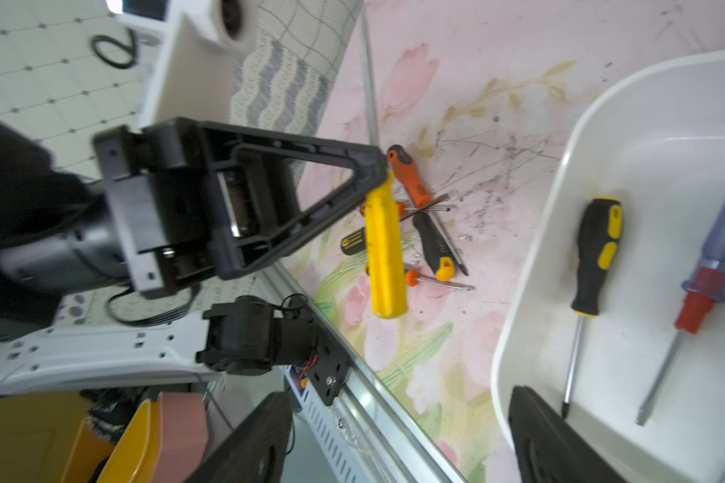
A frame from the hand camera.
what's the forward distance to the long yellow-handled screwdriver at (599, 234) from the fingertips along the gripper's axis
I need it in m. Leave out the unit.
0.131
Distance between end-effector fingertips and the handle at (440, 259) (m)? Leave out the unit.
0.219
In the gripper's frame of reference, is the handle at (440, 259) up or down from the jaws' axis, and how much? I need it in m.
down by 0.068
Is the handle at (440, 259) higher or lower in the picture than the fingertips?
Higher
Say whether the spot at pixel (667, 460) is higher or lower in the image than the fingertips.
Lower
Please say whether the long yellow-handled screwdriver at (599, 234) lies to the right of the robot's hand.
Yes
